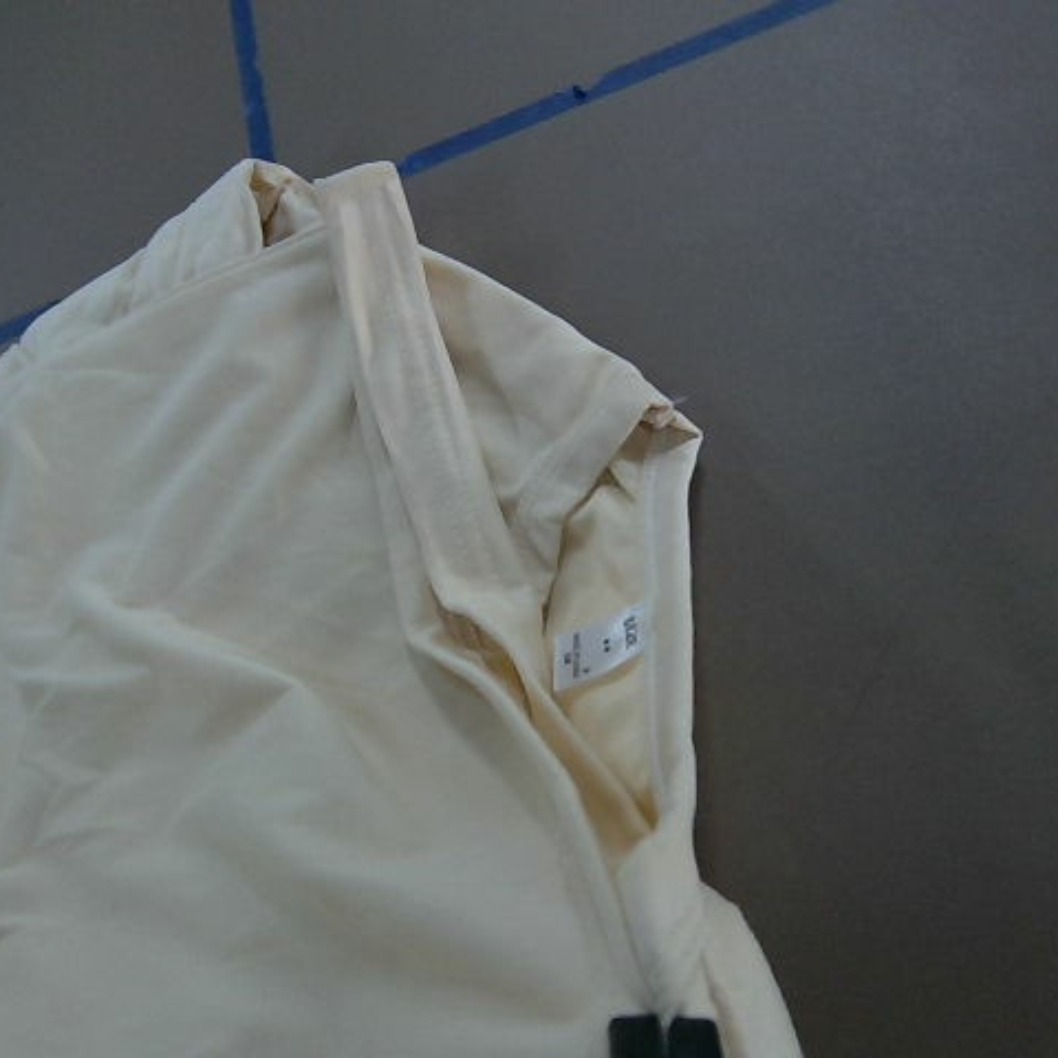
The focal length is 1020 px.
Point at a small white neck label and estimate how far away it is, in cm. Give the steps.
Location: (589, 651)
Endpoints: (554, 666), (644, 629)
Size in pixels = √((644 − 554)² + (666 − 629)²) = 97 px
Physical size ≈ 2.9 cm
Depth = focal length × physical size ÷ size in pixels = 1020 × 2.9 ÷ 97 = 30.5 cm
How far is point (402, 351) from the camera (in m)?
0.325
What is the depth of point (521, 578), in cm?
30.1
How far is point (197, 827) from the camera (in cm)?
30.4
